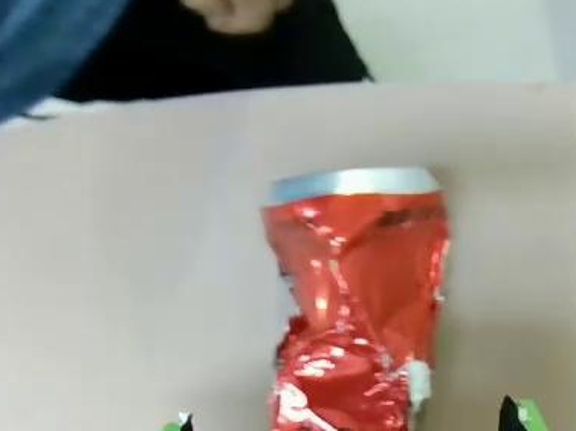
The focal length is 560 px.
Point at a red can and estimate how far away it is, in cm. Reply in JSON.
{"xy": [358, 237], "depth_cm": 13.5}
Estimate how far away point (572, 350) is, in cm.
17.2
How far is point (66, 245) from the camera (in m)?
0.210
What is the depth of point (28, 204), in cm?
21.3
